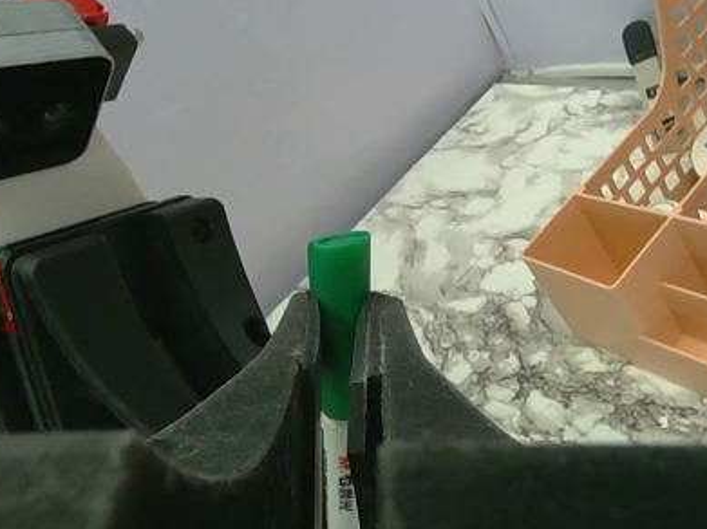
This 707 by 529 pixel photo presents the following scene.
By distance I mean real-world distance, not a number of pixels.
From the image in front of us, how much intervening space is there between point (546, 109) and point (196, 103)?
0.38m

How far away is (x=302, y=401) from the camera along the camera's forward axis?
93 millimetres

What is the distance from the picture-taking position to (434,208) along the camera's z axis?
2.484 ft

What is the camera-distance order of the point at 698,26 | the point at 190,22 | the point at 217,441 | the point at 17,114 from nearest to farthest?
1. the point at 217,441
2. the point at 17,114
3. the point at 698,26
4. the point at 190,22

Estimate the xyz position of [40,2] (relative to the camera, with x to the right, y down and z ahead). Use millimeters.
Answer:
(-77, -65, 174)

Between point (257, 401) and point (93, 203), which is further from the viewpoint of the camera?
point (93, 203)

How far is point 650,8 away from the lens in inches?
25.98

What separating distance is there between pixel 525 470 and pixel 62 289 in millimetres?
160

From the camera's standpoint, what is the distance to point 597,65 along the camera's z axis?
76.8cm

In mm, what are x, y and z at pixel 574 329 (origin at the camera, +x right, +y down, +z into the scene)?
(160, 47, 515)

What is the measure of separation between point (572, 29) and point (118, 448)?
32.38 inches

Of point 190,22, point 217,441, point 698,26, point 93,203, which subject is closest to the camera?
point 217,441

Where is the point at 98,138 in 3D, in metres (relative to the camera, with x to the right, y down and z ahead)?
(-0.075, -0.037, 0.210)

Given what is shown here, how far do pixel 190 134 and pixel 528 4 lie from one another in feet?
1.34

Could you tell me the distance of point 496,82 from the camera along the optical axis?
908 millimetres

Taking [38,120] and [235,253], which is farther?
[235,253]

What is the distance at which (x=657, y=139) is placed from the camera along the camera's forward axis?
55.3 centimetres

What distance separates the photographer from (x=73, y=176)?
202mm

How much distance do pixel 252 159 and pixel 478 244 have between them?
275 mm

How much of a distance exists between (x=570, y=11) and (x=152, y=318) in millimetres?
683

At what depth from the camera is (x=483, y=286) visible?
623 mm

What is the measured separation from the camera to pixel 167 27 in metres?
0.71

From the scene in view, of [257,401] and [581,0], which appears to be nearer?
[257,401]
